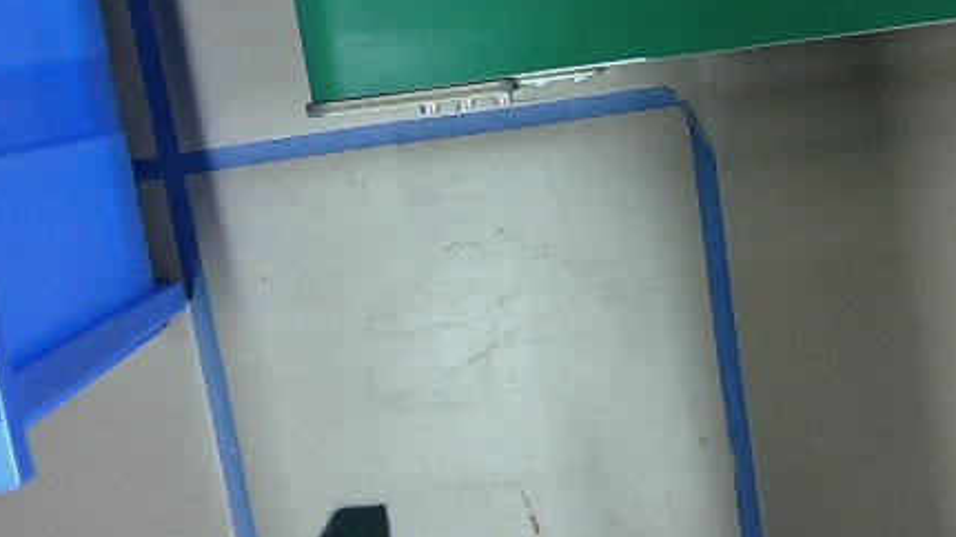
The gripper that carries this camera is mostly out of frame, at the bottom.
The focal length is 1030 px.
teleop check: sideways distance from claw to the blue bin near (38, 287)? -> 234 millimetres to the left
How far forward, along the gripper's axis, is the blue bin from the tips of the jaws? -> ~217 millimetres
